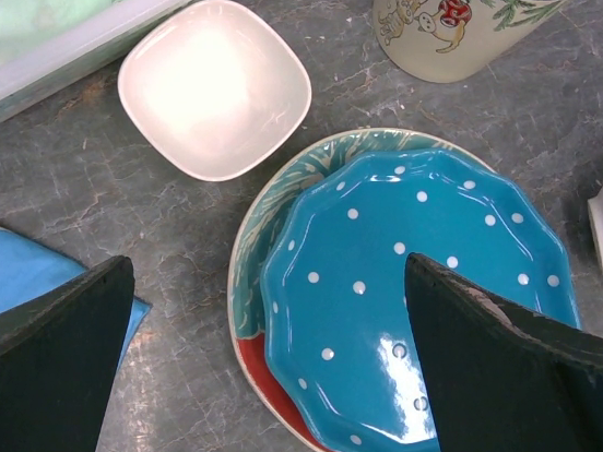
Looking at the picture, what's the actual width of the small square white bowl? Around 4.1 inches.
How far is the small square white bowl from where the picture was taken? Around 12.1 inches.
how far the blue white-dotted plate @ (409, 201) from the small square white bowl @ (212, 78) Around 6.0 inches.
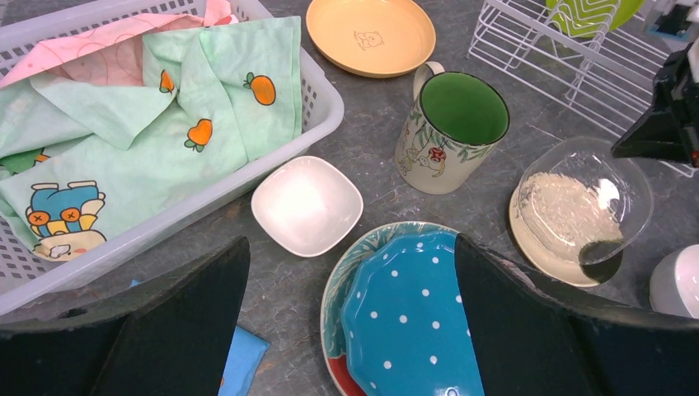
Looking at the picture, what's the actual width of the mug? Around 3.7 inches.
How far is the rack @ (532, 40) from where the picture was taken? Around 22.4 inches.
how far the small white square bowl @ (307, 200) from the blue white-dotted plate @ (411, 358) Around 7.7 inches.
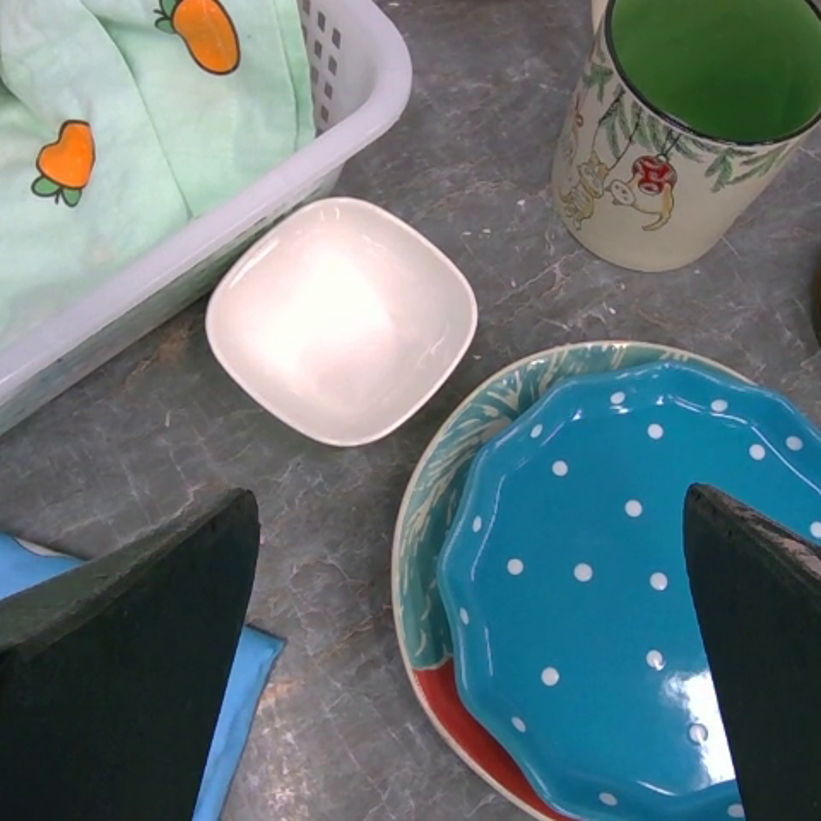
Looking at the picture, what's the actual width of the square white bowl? Around 4.0 inches.
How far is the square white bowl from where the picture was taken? Around 13.5 inches.
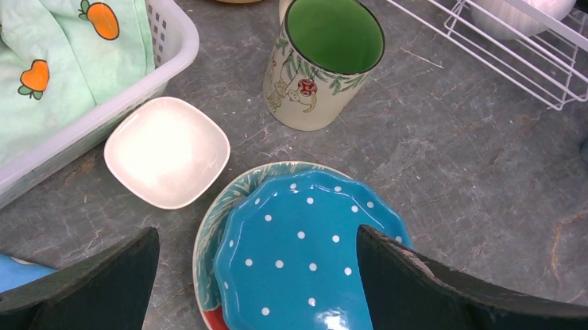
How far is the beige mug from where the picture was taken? Around 15.3 inches.
